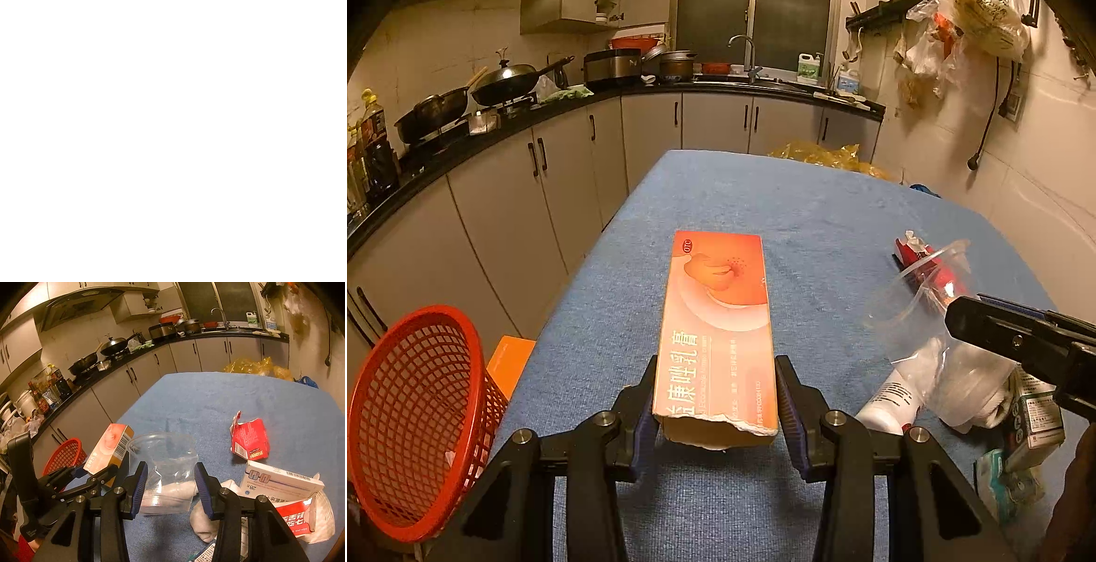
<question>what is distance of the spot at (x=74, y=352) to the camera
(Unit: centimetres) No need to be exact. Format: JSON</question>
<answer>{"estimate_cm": 91}</answer>
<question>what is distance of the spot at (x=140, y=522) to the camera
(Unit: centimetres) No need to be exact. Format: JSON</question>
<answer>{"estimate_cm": 14}</answer>
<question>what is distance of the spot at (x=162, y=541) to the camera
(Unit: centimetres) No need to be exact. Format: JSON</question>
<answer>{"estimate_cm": 12}</answer>
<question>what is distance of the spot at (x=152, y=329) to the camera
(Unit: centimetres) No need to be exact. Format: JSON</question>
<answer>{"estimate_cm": 128}</answer>
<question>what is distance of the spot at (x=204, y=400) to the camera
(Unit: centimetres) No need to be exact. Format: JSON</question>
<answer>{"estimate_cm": 31}</answer>
